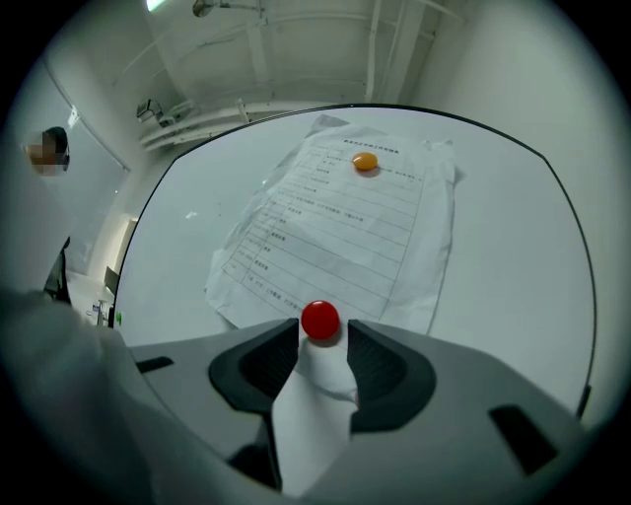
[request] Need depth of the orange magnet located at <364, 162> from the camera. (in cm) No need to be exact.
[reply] ~15 centimeters
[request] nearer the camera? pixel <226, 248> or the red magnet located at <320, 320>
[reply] The red magnet located at <320, 320>
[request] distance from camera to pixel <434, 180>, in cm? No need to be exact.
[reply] ~13 centimeters
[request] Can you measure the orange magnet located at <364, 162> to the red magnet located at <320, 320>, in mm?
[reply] ~169 millimeters
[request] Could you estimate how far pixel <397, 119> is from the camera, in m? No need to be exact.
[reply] ~0.19 meters
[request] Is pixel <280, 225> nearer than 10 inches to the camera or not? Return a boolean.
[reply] True
